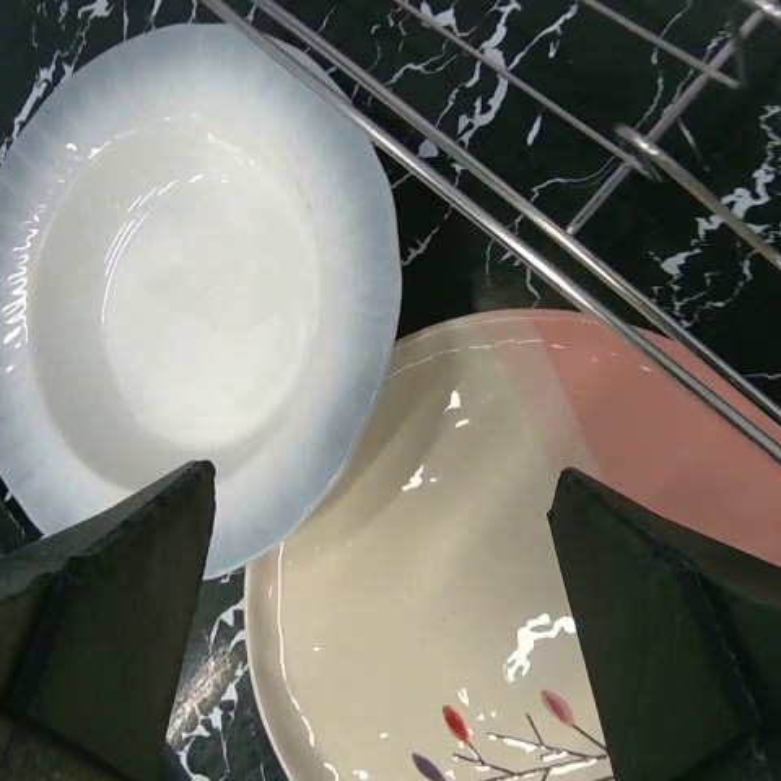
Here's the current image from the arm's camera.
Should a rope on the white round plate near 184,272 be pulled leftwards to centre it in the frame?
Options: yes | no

no

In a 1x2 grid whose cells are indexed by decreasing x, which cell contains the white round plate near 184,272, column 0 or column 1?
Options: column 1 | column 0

column 1

